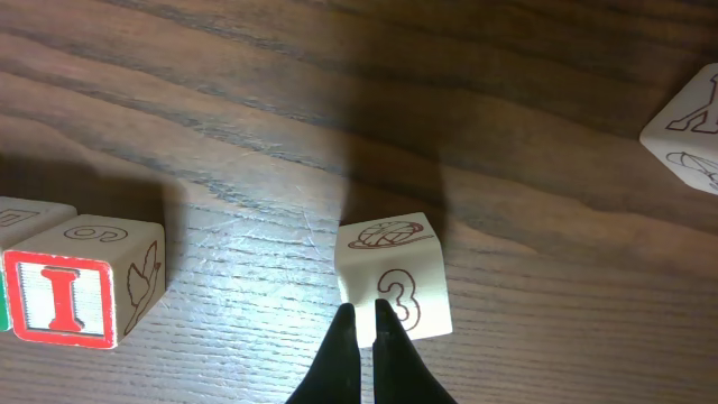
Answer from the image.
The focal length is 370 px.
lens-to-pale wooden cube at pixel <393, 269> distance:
11 cm
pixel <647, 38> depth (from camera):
11 cm
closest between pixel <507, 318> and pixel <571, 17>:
Pixel <571, 17>
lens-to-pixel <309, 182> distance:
12 cm
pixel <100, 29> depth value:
11 cm
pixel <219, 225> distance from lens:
13 cm
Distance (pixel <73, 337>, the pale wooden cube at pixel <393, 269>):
10 cm
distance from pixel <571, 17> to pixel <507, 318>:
11 cm
